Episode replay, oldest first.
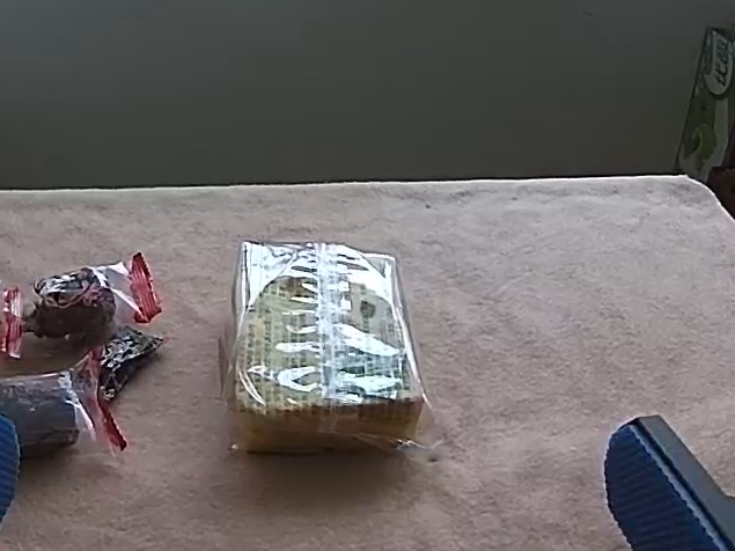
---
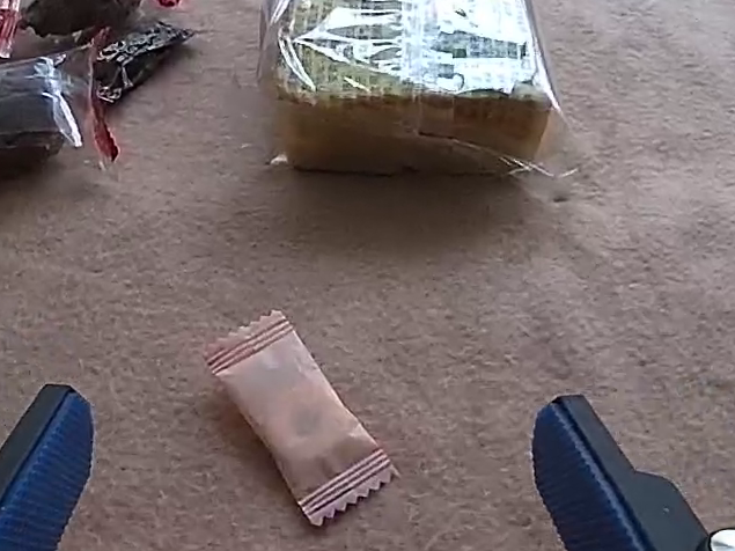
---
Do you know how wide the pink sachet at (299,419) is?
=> 0.020 m
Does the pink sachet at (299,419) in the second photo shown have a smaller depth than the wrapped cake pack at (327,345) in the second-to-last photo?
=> yes
